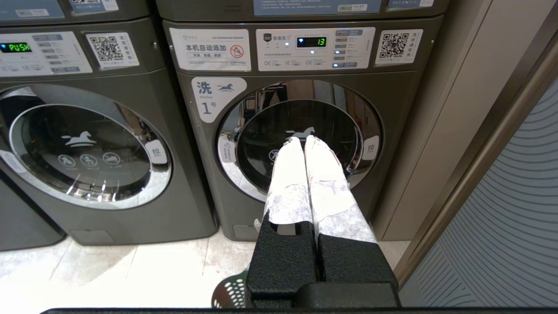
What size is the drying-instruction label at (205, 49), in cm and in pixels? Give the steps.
Real span ≈ 18.7 cm
Edges: (174, 49), (249, 50)
Span in pixels = √((249 − 174)² + (50 − 49)²) = 75 px
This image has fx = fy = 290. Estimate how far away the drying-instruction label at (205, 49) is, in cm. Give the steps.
Depth = focal length × real span ÷ span in pixels = 290 × 18.7 ÷ 75 = 72.3 cm
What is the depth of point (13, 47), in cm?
67.5
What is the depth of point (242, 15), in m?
0.63
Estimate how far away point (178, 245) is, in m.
1.34
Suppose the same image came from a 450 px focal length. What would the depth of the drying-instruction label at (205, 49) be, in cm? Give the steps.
Depth = focal length × real span ÷ span in pixels = 450 × 18.7 ÷ 75 = 112.2 cm
